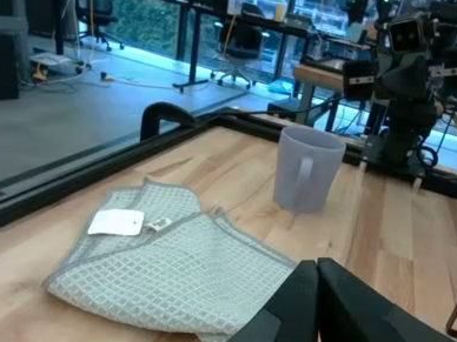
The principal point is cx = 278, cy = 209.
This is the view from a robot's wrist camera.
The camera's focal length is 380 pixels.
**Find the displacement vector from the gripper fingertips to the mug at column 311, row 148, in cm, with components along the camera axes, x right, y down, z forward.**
(3.0, -9.5, 36.1)

